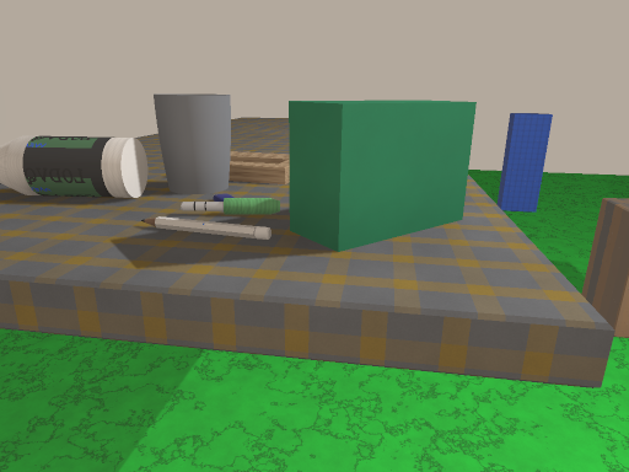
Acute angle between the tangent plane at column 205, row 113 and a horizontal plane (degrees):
88
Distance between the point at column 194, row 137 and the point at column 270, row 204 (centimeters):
9.8
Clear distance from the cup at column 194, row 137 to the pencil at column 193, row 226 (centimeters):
9.0
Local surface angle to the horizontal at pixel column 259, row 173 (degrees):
90
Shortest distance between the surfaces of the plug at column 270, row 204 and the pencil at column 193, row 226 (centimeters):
2.6
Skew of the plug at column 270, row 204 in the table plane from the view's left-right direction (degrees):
3
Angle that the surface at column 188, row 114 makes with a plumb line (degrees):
2
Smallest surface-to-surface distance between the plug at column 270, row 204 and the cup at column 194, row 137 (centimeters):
5.9
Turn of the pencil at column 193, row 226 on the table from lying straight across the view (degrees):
16
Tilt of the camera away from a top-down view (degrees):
72
